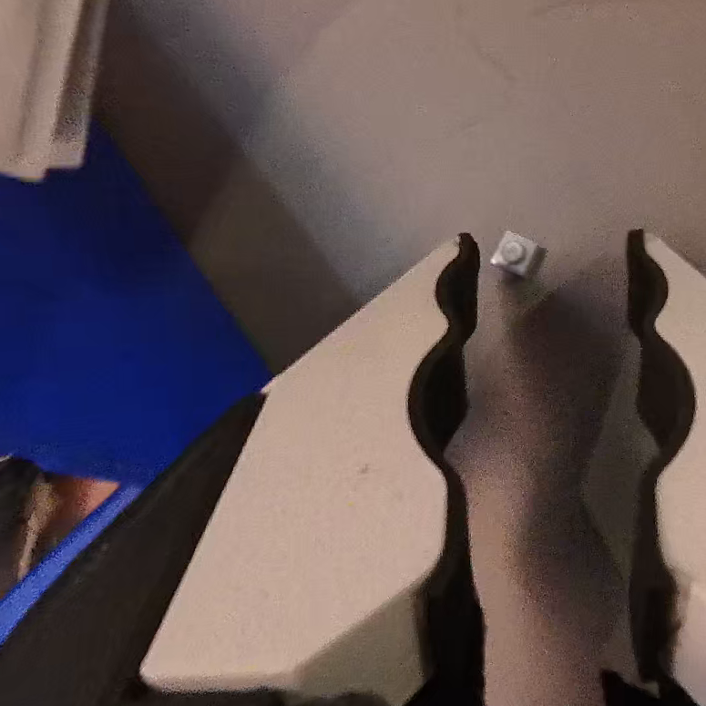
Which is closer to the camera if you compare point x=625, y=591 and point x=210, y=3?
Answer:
point x=625, y=591
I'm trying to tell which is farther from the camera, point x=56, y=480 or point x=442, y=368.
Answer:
point x=56, y=480
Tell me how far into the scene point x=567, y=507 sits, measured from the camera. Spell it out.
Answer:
six inches
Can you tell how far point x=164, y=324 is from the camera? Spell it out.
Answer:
six inches
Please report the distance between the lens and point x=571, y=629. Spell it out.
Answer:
six inches
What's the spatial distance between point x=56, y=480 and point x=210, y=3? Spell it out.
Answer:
five inches
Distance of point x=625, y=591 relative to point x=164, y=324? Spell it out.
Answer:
four inches
